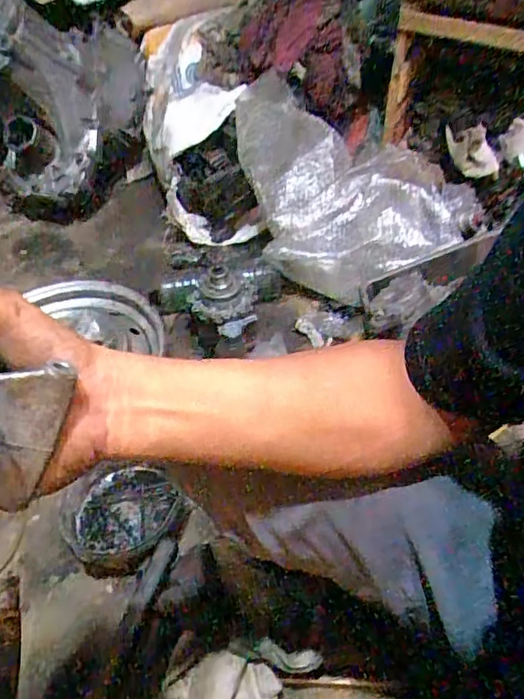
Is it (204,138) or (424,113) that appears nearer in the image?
(204,138)

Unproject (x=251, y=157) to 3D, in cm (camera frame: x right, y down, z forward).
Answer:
(-2.2, -41.1, 116.8)

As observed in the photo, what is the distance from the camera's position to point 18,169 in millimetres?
1277

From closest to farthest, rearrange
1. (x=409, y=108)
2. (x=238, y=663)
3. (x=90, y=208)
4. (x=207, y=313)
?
(x=238, y=663) < (x=207, y=313) < (x=409, y=108) < (x=90, y=208)

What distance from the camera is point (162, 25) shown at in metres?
1.434

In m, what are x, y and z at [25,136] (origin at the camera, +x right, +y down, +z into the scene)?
(-0.520, -0.468, 1.201)

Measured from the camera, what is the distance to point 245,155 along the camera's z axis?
3.790 feet

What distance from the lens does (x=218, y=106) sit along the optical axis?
3.957 ft

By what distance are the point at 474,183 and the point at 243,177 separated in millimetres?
489

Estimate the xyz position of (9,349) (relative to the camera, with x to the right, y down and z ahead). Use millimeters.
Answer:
(-132, 0, 286)

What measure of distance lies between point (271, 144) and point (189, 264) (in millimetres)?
334

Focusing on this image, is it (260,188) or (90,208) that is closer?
(260,188)

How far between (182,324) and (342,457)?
2.225 ft

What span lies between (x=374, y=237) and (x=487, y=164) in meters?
0.318

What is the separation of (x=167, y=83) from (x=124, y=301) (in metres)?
0.699

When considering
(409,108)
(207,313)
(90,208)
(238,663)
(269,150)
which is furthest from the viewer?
(90,208)

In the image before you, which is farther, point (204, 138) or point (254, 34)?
point (254, 34)

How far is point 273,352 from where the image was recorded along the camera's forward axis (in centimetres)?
108.8

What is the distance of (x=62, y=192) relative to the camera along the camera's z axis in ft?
4.415

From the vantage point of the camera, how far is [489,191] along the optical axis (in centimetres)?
114.1

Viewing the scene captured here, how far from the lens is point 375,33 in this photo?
46.94 inches

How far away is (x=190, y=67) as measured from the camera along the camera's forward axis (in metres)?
1.284

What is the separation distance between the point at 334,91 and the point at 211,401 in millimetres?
1058
